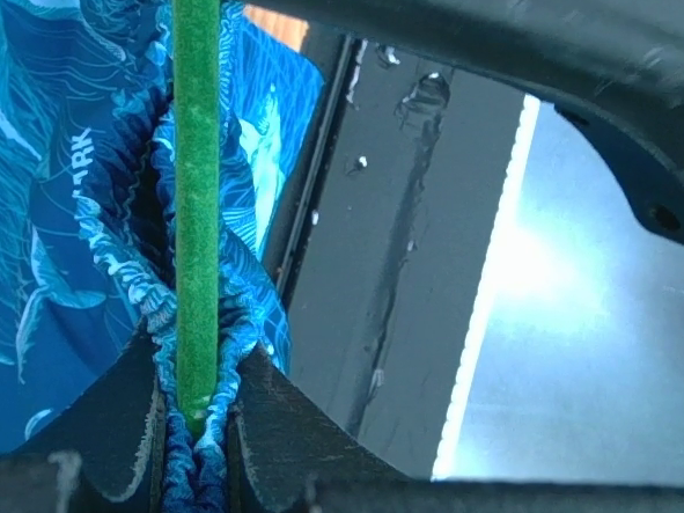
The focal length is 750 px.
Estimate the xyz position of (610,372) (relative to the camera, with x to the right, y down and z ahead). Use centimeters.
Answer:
(16.8, 7.4, 52.5)

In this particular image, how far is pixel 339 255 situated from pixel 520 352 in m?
0.138

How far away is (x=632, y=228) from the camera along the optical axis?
0.534 metres

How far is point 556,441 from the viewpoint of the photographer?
0.502m

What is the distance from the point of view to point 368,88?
1.421 ft

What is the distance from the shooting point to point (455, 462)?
0.462 meters

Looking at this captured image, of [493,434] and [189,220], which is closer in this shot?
[189,220]

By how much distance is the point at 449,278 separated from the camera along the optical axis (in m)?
0.459

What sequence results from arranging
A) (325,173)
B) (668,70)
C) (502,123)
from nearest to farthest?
1. (668,70)
2. (325,173)
3. (502,123)

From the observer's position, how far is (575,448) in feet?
1.674

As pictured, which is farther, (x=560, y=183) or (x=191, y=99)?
(x=560, y=183)

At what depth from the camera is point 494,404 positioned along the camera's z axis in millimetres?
478

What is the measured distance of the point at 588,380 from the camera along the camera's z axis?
515mm

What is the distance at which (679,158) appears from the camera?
0.136 metres

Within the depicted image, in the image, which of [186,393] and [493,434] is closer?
[186,393]

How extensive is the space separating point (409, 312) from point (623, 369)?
172mm

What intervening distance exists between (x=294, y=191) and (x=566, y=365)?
0.215m

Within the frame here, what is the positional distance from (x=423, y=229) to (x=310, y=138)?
86mm

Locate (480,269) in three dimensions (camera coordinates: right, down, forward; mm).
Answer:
(80, 7, 470)

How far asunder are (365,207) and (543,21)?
0.359 metres

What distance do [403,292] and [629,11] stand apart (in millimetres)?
371

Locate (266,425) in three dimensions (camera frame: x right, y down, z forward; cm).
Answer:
(-0.9, 2.0, 8.8)

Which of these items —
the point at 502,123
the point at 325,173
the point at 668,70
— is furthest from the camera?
the point at 502,123
